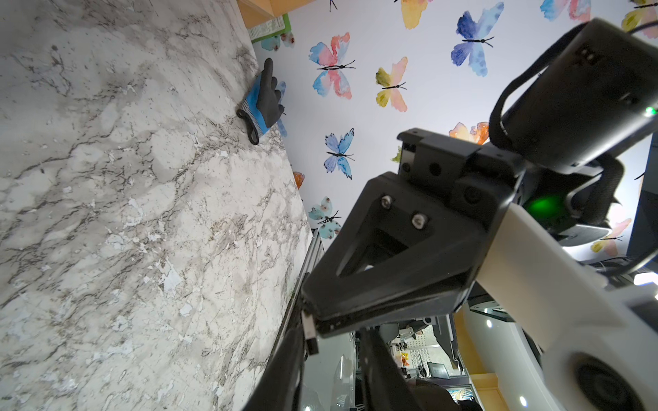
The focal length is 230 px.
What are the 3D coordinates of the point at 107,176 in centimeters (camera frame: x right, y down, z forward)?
(-20.0, -2.7, 20.5)

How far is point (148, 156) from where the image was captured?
0.247 meters

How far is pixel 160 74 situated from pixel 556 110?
38.0cm

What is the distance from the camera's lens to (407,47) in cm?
59.1

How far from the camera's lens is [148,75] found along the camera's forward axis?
0.869 feet

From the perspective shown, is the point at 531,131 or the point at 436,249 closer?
the point at 436,249

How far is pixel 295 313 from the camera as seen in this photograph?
0.498 m

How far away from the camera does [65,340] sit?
0.525ft

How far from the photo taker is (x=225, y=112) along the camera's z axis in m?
0.403

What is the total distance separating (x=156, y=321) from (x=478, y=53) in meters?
0.797

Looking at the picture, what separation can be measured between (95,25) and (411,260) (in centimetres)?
33.9

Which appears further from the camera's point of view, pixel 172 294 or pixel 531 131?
pixel 172 294

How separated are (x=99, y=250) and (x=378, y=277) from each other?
232 mm

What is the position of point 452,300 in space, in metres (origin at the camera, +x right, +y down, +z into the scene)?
(0.057, 0.040, 0.109)

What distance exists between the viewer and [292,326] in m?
0.469

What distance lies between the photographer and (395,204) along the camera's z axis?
109mm

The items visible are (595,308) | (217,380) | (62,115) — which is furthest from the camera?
(217,380)

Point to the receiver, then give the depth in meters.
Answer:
(309, 333), 0.081 meters
